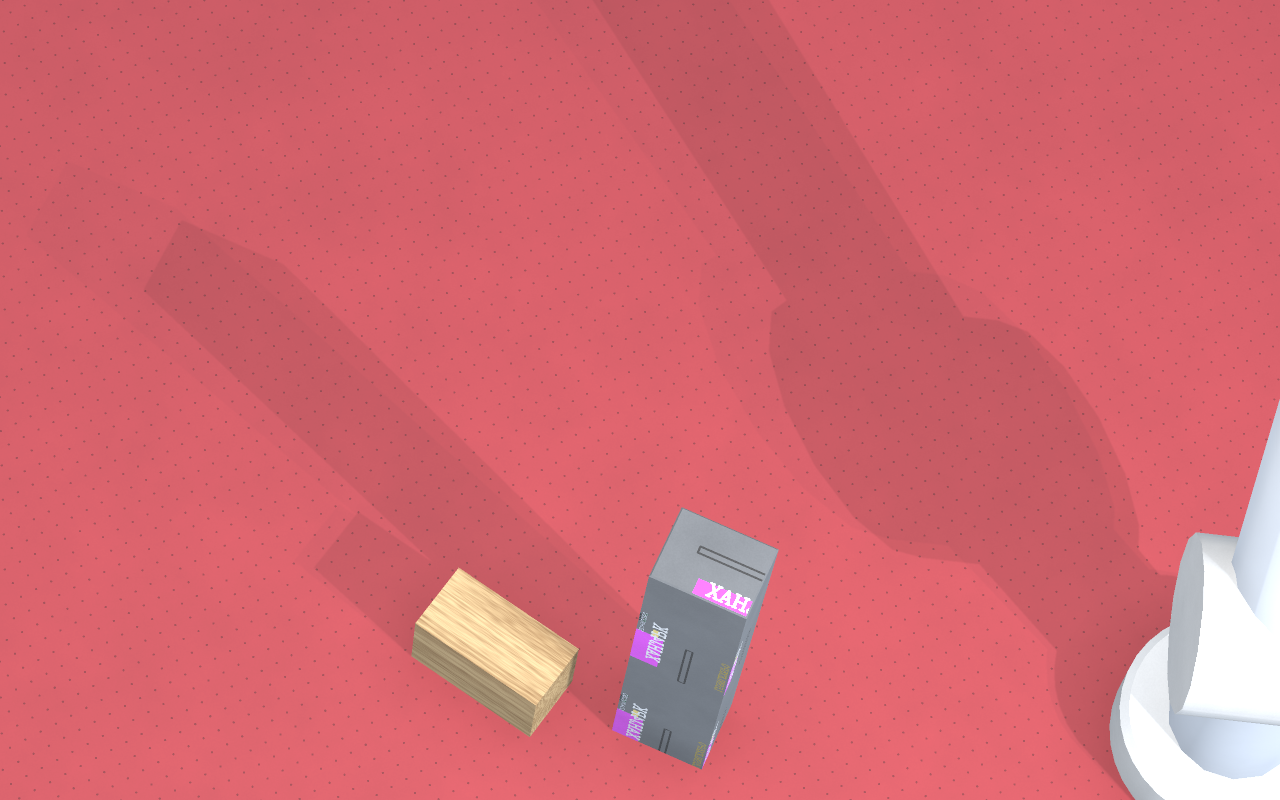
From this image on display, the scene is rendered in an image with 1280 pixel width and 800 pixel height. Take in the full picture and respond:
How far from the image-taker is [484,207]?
2.328 meters

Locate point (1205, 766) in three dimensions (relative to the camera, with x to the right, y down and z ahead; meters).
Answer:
(0.277, 0.179, 2.191)

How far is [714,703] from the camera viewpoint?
6.982 ft

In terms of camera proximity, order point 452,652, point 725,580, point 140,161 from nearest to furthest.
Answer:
1. point 725,580
2. point 452,652
3. point 140,161

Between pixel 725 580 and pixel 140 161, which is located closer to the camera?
pixel 725 580

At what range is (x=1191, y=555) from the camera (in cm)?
211.2

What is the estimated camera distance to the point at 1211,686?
81.65 inches

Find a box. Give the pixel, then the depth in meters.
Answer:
(693,637), 2.071 meters

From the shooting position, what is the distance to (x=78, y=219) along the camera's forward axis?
2.304 m

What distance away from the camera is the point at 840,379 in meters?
2.305

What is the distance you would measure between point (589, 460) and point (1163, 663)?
0.307 meters

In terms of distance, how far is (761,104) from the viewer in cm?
236.8

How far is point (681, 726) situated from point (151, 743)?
0.260m

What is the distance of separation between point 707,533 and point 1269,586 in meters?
0.259

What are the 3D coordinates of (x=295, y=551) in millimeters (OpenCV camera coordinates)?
(-172, 76, 2238)

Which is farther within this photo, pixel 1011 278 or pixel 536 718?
pixel 1011 278

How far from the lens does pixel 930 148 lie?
7.762 feet

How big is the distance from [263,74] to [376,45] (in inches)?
2.45
